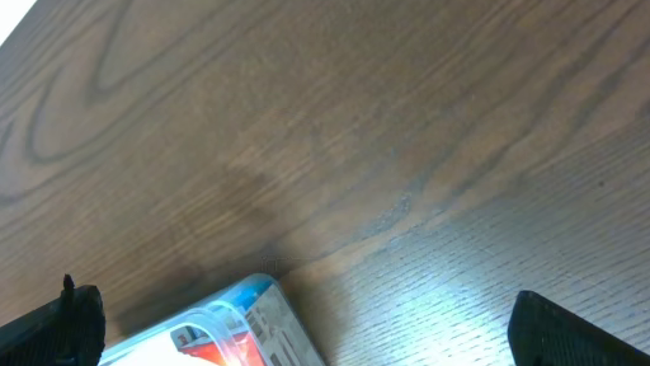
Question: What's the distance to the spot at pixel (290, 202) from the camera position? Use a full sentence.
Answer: In this image, the depth of the spot at pixel (290, 202) is roughly 31.6cm.

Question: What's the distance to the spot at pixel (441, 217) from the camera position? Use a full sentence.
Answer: In this image, the depth of the spot at pixel (441, 217) is roughly 28.4cm.

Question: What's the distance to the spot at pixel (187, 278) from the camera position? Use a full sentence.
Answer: In this image, the depth of the spot at pixel (187, 278) is roughly 36.0cm.

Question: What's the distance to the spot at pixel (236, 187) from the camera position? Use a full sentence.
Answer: In this image, the depth of the spot at pixel (236, 187) is roughly 32.8cm.

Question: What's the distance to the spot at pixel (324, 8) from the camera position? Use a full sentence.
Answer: In this image, the depth of the spot at pixel (324, 8) is roughly 28.2cm.

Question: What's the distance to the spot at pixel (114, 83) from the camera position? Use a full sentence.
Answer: In this image, the depth of the spot at pixel (114, 83) is roughly 34.8cm.

